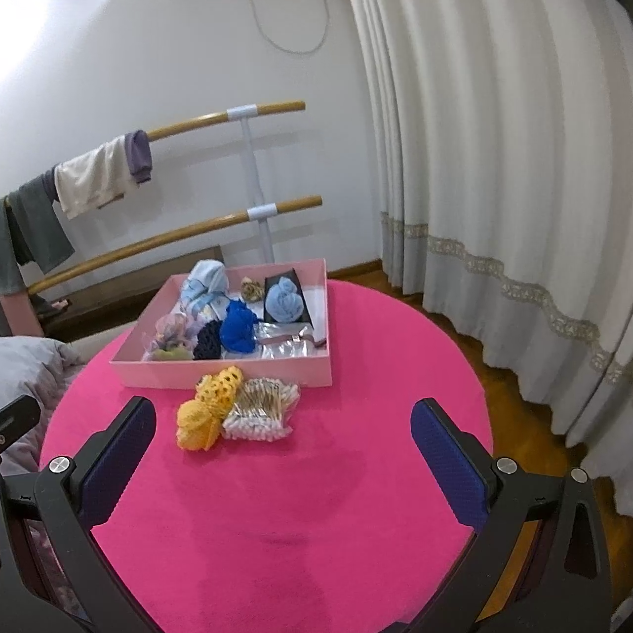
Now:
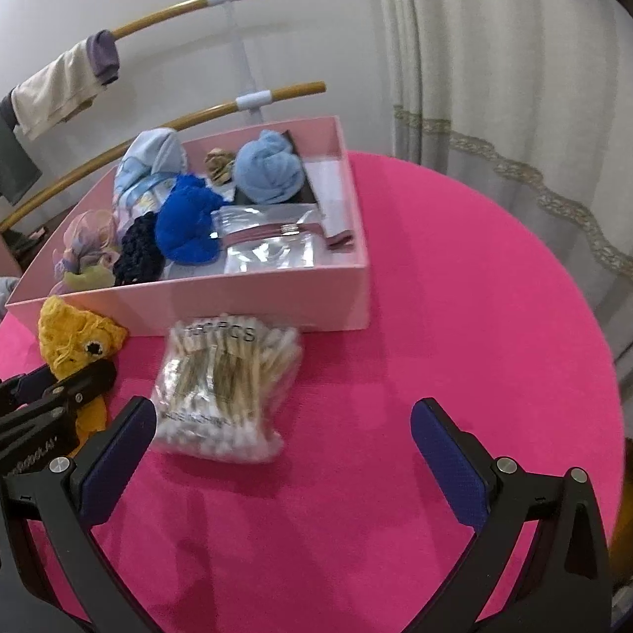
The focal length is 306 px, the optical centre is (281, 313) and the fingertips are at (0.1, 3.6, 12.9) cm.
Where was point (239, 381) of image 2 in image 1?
[272, 405]
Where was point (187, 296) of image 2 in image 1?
[243, 368]
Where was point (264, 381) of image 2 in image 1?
[283, 406]
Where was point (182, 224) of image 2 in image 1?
[237, 330]
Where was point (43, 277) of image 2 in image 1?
[136, 348]
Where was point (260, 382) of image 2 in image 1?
[281, 406]
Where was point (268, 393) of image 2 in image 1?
[285, 411]
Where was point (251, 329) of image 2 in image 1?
[277, 383]
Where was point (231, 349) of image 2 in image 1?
[268, 391]
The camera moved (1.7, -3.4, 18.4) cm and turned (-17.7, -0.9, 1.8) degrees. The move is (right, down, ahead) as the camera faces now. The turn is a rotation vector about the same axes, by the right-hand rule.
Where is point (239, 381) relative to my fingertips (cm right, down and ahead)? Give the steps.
Same point in image 1: (272, 405)
Lens distortion: small
Without the rotation = (272, 405) rotated by (17.7, 0.9, -1.8) degrees = (278, 308)
Parallax in y = 308 − 381 = -73 px
Pixels from centre = 308 − 313 = -5 px
Depth = (focal length × move down − pixels from centre × move ahead) / parallax = (306 × (-3.4) − (-5) × 18.4) / (-73) = (-1040.4 − (-92)) / (-73) = -948.4 / (-73) = 13.0 cm
Right of the camera = (x − centre x) × depth / focal length = (239 − 281) × 13.0 / 306 = -1.8 cm
Down from the camera = (y − centre y) × depth / focal length = (381 − 313) × 13.0 / 306 = 2.9 cm
From the fingertips = (right, down, depth) − fingertips = (-1.8, 2.9, 13.0) − (0.1, 3.6, 12.9) = (-1.9, -0.7, 0.1) cm
If I closed now, would that point be between the fingertips? yes
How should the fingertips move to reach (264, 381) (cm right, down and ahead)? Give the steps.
Same point in image 1: (283, 406)
Lens distortion: small
Without the rotation = (283, 406) rotated by (17.7, 0.9, -1.8) degrees = (289, 309)
Parallax in y = 309 − 381 = -72 px
Pixels from centre = 309 − 313 = -4 px
Depth = (focal length × move down − pixels from centre × move ahead) / parallax = (306 × (-3.4) − (-4) × 18.4) / (-72) = (-1040.4 − (-73.6)) / (-72) = -966.8 / (-72) = 13.4 cm
Right of the camera = (x − centre x) × depth / focal length = (264 − 281) × 13.4 / 306 = -0.7 cm
Down from the camera = (y − centre y) × depth / focal length = (381 − 313) × 13.4 / 306 = 3.0 cm
From the fingertips = (right, down, depth) − fingertips = (-0.7, 3.0, 13.4) − (0.1, 3.6, 12.9) = (-0.8, -0.6, 0.5) cm
If I closed now, would that point be between the fingertips? maybe
